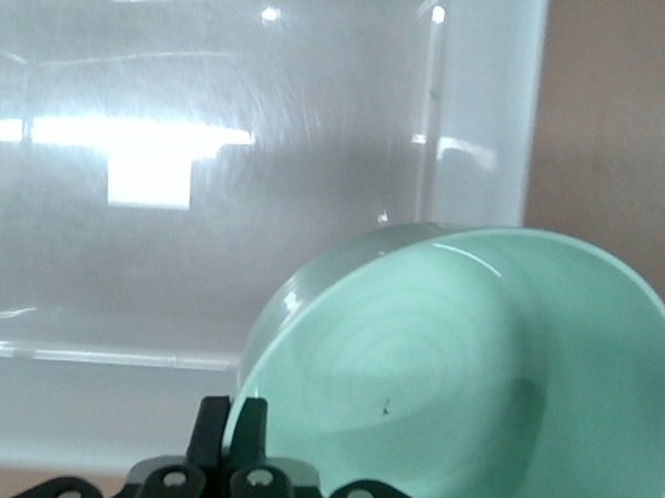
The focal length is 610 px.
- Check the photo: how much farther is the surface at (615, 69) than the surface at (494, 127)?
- 2.9 inches
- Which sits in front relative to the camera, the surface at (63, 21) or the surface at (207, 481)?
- the surface at (207, 481)
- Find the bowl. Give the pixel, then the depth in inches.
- (485, 395), 8.1 inches
